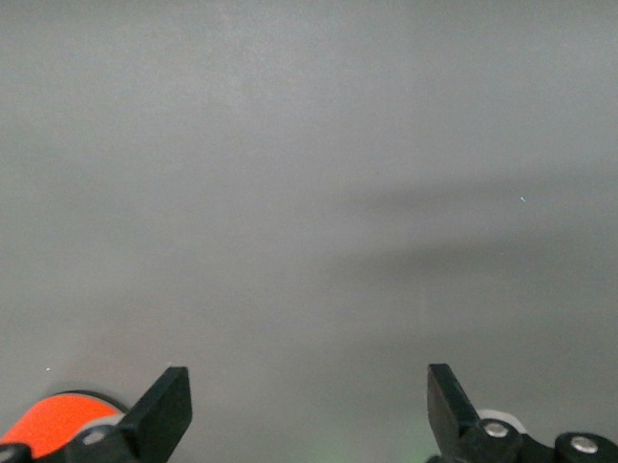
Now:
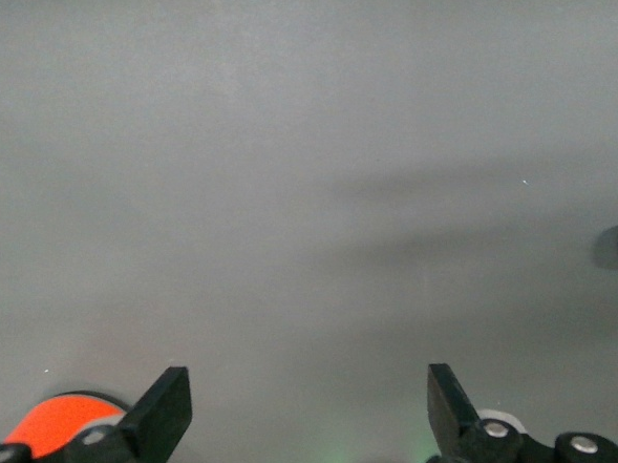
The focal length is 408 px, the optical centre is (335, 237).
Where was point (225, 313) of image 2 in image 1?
[223, 319]
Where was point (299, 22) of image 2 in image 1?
[303, 38]
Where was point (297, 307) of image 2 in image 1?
[294, 315]
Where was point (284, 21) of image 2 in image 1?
[289, 37]
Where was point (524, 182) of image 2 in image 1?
[522, 199]
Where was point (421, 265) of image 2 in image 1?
[418, 278]
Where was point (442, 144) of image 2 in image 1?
[441, 160]
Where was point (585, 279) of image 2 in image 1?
[583, 298]
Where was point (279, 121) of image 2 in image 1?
[282, 133]
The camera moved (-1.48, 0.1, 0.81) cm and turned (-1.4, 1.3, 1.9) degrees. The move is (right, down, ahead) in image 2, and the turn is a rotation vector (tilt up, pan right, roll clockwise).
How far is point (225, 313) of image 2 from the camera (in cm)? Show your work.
In image 1: (223, 319)
Lens distortion: small
Corrected for the turn = (223, 319) rotated by (1.4, -1.3, -1.9) degrees = (216, 313)
Shift in x = 216 - 225 = -9 px, too small to triangulate
Estimated depth ≈ 57.2 cm
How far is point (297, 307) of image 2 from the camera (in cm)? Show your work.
In image 1: (294, 315)
Lens distortion: small
Corrected for the turn = (294, 315) rotated by (1.4, -1.3, -1.9) degrees = (287, 306)
Shift in x = 287 - 297 = -10 px
Pixels from centre = 287 - 335 = -48 px
Depth = (focal length × move right - pixels from centre × move ahead) / shift = (408 × (-1.48) - (-48) × 0.81) / (-10) = (-603.84 - (-38.88)) / (-10) = -564.96 / (-10) = 56.5 cm
